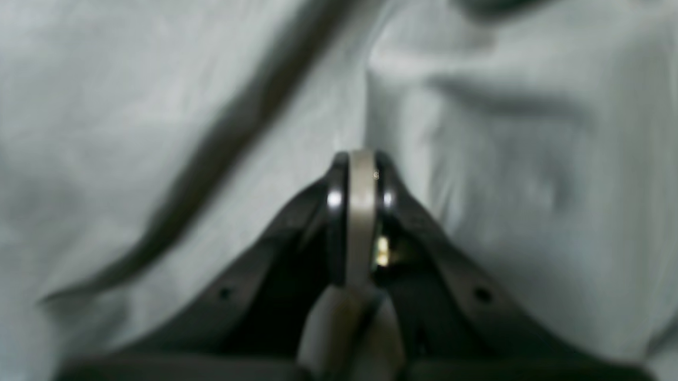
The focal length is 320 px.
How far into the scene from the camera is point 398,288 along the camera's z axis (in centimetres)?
9.2

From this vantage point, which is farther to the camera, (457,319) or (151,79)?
(151,79)

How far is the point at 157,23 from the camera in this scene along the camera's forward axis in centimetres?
16.7

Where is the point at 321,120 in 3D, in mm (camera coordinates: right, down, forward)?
(-9, -37, 170)

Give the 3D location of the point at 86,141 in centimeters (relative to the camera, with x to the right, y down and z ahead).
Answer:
(-13.0, -2.5, 17.0)

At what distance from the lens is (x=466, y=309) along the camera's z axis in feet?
0.195

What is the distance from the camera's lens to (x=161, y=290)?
168 millimetres

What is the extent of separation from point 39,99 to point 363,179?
0.181m

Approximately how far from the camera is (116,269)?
0.168m

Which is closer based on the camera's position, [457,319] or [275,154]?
[457,319]

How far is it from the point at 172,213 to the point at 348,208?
0.375 feet

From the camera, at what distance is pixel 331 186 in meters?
0.099

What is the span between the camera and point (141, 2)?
16.6 centimetres

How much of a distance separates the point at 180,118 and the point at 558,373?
17.8cm

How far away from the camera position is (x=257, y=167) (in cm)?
17.0

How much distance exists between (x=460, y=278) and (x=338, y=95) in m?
0.126

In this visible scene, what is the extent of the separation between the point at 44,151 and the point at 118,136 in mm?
39

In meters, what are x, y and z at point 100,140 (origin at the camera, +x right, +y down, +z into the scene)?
(-0.122, -0.026, 0.170)

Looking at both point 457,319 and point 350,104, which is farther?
point 350,104

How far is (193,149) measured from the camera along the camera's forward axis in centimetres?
16.6

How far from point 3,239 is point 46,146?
0.170 ft
